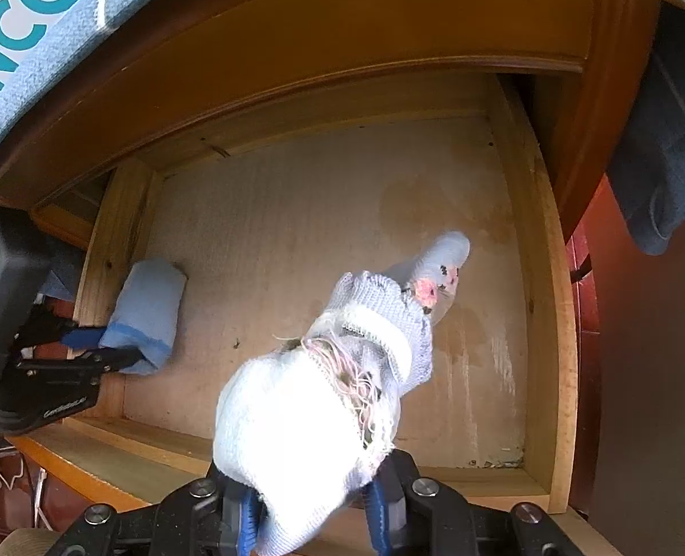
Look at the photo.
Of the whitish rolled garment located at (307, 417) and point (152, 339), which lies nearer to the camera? The whitish rolled garment located at (307, 417) is in front.
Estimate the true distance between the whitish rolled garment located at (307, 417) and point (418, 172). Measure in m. About 0.231 meters.
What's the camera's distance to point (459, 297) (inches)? The depth is 8.8 inches.
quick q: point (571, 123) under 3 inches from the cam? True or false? False.
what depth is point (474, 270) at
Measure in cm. Roughly 22.5 centimeters.
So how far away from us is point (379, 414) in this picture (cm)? I'd estimate 8.3 centimeters.
